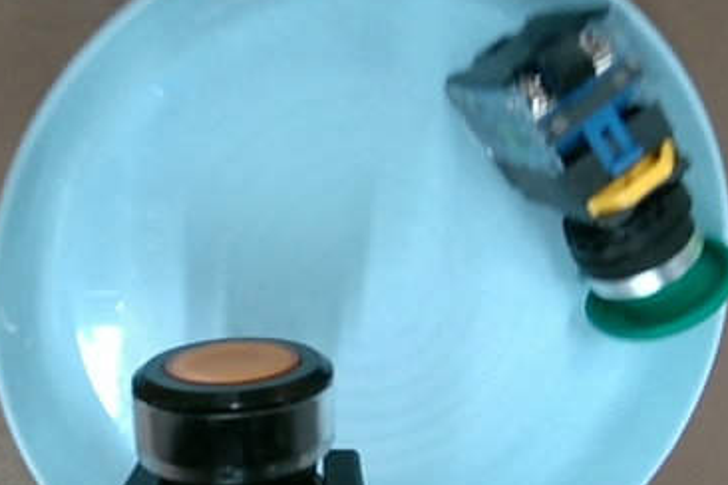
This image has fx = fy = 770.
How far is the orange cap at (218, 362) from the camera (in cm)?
14.8
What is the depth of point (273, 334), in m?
0.199
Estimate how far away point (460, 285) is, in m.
0.204
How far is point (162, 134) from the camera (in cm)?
18.2
